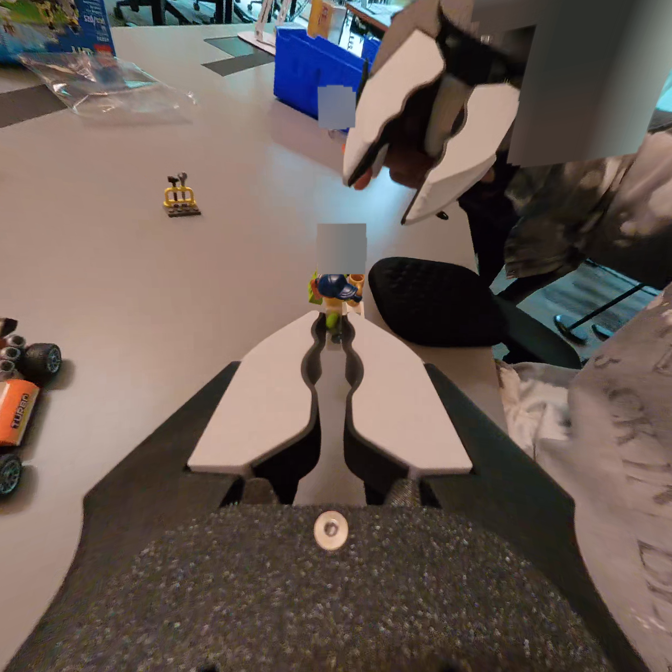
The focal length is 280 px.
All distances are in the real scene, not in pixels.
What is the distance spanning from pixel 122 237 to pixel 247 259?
0.350 feet

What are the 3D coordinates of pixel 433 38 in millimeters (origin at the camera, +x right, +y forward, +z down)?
(53, 155, -163)

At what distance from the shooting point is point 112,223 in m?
0.26

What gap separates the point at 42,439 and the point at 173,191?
23.4 centimetres

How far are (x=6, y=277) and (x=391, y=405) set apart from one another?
0.920 feet

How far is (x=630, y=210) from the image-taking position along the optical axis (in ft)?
0.93

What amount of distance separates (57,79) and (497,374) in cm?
61.4

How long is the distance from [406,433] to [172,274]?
25.1 centimetres

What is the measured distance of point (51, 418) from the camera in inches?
6.38

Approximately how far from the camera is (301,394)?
8.2 cm

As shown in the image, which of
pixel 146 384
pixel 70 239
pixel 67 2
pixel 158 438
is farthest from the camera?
pixel 67 2

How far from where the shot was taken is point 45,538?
0.14 meters

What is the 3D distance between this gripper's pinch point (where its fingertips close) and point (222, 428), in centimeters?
8.4

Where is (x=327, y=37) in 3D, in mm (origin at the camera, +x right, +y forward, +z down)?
(-24, 819, -866)

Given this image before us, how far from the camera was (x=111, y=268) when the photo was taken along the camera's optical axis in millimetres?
230

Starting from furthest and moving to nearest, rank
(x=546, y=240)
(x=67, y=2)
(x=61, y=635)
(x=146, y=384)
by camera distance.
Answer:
(x=546, y=240) > (x=67, y=2) > (x=146, y=384) > (x=61, y=635)

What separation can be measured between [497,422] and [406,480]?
10.32 inches

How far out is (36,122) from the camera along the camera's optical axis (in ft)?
0.98

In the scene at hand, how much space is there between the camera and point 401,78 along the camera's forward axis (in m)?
0.15

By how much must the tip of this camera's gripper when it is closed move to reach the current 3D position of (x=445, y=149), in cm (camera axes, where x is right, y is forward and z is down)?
(5.7, 0.0, -8.6)

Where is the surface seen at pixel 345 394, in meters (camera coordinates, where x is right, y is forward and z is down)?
(0.008, 0.236, 0.049)

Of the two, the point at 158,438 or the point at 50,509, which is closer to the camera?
the point at 158,438

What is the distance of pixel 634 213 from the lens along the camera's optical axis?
0.28m

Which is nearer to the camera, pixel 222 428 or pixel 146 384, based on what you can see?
pixel 222 428

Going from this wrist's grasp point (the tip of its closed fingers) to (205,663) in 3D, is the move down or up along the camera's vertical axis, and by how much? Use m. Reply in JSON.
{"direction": "down", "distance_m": 0.051}

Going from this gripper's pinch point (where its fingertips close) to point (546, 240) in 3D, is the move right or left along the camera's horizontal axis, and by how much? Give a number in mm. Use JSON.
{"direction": "right", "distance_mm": 554}

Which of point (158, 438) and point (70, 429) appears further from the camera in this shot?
point (70, 429)
